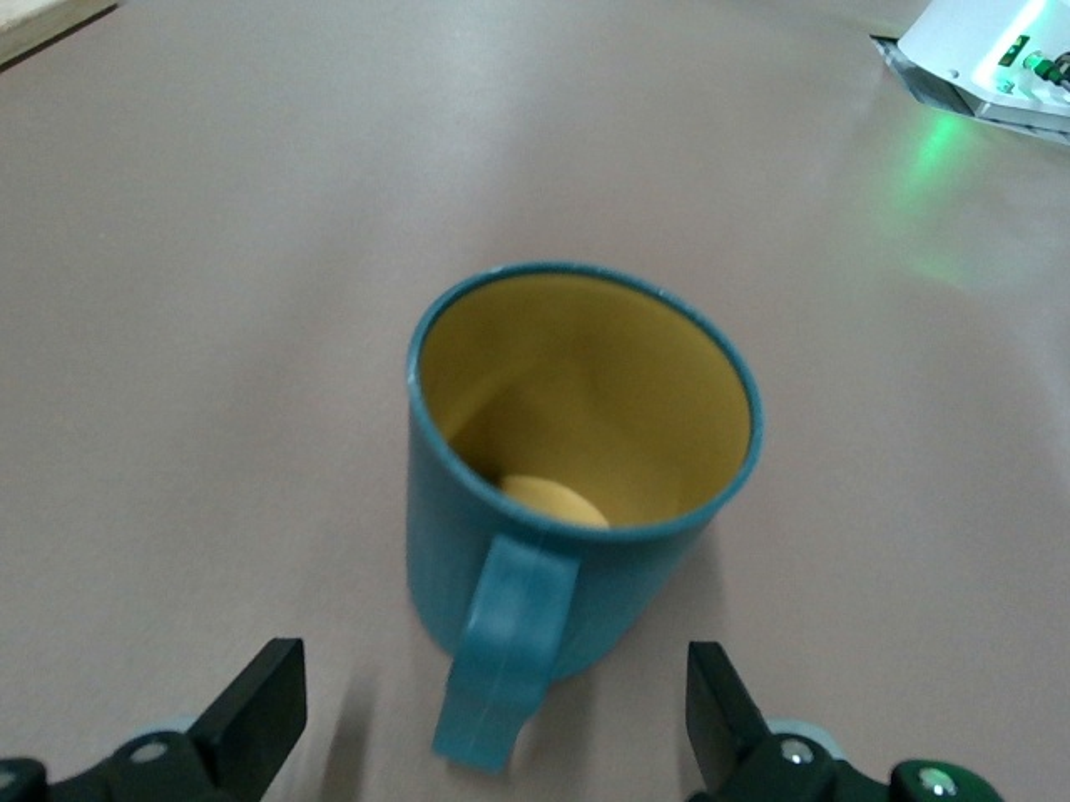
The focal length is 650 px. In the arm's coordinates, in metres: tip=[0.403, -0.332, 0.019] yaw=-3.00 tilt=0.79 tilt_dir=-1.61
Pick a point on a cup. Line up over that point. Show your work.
Cup: pixel (577, 435)
Going straight down, the gripper lands at: (499, 652)
Offset right in the picture ≈ 0.025 m
Offset up in the picture ≈ 0.073 m
Picture right, in the arm's axes = (cos(yaw), sin(yaw)) = (cos(-3.00), sin(-3.00)) = (-0.990, -0.141)
Picture up, in the arm's axes = (-sin(yaw), cos(yaw)) = (0.141, -0.990)
Move = offset right * picture right + offset up * picture up = 0.025 * (-0.990, -0.141) + 0.073 * (0.141, -0.990) = (-0.014, -0.076) m
Target = tip + move = (0.403, -0.332) + (-0.014, -0.076) = (0.389, -0.408) m
Length of the move = sqrt((-0.014)^2 + (-0.076)^2) = 0.077 m
Lined up to begin with (within 0.02 m)? 0.077 >= 0.02, so no
